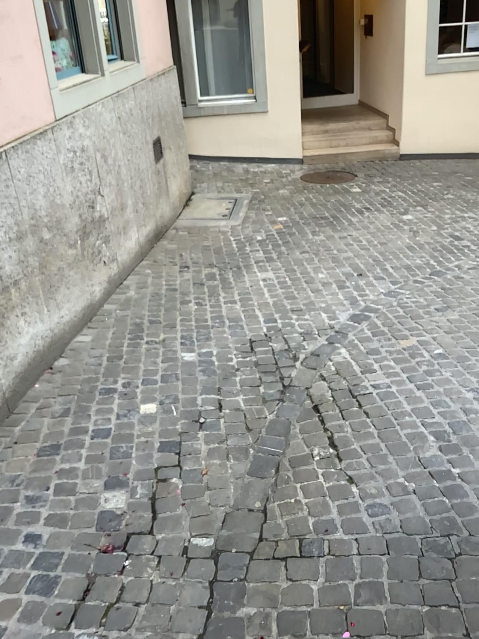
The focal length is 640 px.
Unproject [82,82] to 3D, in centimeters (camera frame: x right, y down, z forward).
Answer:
(-113, -170, 453)

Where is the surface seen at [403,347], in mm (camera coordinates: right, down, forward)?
(955, 160, 3692)

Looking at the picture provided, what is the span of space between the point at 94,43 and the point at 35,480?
3.50 m

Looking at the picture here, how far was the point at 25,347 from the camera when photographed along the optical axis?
10.6 ft

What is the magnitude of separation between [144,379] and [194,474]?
908mm

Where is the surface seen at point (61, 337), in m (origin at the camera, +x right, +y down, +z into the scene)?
(-1.03, 0.11, 3.72)

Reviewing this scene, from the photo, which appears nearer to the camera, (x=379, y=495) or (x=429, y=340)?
(x=379, y=495)

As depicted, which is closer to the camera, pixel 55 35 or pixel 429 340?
pixel 429 340

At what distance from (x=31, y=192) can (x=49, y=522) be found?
1.79m

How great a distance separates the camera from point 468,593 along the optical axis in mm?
1940

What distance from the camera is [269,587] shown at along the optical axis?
2053 millimetres

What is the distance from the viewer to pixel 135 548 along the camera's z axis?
7.41 feet

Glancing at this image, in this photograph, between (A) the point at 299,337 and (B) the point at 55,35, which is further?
(B) the point at 55,35

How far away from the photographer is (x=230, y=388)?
3345 mm

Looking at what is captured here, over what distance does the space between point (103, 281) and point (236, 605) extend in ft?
9.52

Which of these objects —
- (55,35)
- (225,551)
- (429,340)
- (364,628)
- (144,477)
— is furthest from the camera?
(55,35)

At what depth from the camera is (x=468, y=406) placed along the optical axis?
2983 mm

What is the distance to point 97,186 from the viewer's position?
446cm

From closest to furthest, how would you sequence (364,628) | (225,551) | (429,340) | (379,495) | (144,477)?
(364,628) < (225,551) < (379,495) < (144,477) < (429,340)

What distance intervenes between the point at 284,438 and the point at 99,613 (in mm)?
1149

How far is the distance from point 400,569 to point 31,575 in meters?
1.21

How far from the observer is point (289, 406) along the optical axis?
3146 mm

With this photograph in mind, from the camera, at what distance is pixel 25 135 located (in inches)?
133
